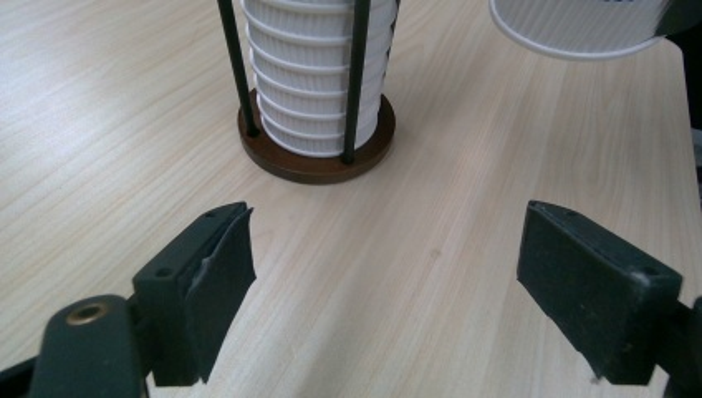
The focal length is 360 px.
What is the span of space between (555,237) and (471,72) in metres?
0.281

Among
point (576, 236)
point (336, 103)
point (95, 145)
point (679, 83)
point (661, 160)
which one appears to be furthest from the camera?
point (679, 83)

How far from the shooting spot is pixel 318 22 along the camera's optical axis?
15.3 centimetres

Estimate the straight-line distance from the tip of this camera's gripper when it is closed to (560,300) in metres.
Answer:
0.053

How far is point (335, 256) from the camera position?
0.194 m

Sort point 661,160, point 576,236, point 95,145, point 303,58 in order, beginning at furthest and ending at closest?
point 661,160, point 95,145, point 303,58, point 576,236

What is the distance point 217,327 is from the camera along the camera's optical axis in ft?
0.253

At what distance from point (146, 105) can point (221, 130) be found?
0.192 ft

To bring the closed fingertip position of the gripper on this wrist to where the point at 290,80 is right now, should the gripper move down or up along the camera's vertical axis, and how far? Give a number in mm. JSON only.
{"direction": "up", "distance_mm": 66}

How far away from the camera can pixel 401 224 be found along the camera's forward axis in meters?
0.211

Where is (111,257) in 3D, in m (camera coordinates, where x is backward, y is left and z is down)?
(-0.180, 0.121, 0.030)

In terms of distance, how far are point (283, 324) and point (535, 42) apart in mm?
164

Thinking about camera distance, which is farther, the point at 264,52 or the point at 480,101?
the point at 480,101

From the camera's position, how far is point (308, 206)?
212 millimetres

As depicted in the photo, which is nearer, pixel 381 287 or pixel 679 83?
pixel 381 287

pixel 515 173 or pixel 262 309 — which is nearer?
pixel 262 309

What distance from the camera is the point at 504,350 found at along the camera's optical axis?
0.173 metres

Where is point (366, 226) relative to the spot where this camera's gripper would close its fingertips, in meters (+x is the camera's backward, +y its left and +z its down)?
(-0.095, 0.001, 0.010)

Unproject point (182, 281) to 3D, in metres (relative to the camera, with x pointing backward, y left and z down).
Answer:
(-0.065, 0.030, 0.015)

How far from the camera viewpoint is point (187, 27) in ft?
1.030

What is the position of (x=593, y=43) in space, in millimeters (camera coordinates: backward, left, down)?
(-135, -93, -58)

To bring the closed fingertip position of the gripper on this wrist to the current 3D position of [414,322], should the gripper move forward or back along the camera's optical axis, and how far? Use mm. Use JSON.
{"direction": "forward", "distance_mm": 64}

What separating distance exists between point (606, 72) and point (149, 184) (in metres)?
0.409

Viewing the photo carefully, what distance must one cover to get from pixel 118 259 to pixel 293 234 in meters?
0.089

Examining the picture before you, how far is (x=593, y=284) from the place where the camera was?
6.4 centimetres

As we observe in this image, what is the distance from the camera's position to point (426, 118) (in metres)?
0.272

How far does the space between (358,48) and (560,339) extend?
0.172 m
